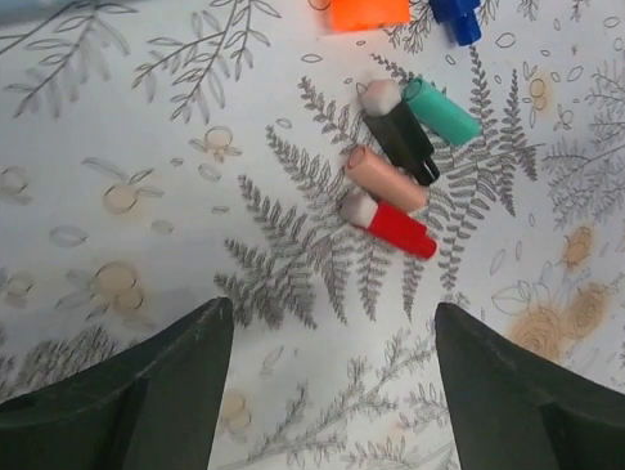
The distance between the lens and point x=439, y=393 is 22.0 cm.
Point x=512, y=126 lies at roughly 20.9 cm from the camera.
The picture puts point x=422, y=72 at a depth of 18.5 cm.
